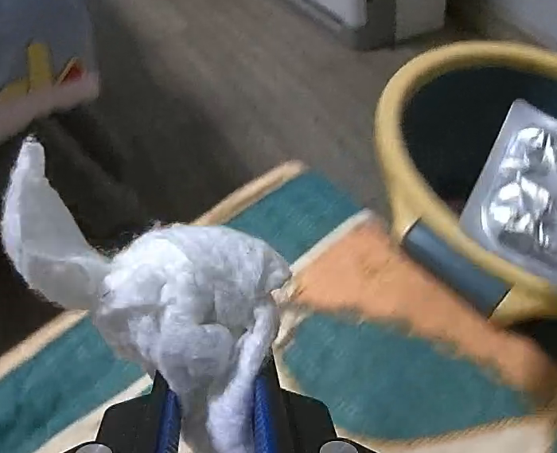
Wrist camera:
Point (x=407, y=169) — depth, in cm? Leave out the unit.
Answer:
28.9
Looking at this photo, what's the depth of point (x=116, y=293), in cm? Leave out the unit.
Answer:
10.7
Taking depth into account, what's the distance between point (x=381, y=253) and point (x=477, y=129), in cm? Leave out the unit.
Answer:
21.4
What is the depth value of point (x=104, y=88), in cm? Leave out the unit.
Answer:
86.0
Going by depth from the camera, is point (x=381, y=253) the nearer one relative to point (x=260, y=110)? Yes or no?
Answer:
yes
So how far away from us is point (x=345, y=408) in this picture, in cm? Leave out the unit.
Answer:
23.5
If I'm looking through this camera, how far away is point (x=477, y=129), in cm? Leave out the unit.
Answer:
42.5
